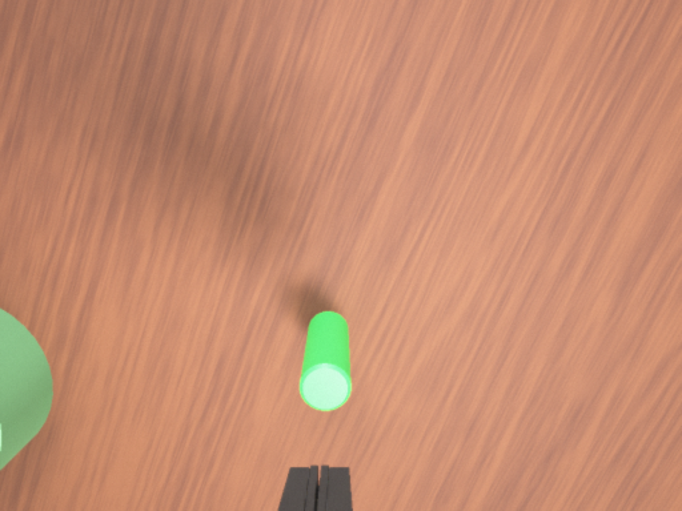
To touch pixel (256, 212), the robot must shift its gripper 4.2 centimeters left, 6.9 centimeters up and 14.0 centimeters forward.
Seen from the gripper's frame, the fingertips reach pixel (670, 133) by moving 17.7 centimeters right, 11.0 centimeters up and 14.2 centimeters forward.
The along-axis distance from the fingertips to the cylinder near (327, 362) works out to 7.6 centimeters.
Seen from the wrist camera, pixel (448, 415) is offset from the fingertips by 6.8 centimeters right.
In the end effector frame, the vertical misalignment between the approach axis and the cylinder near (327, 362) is 0.9 centimeters up.
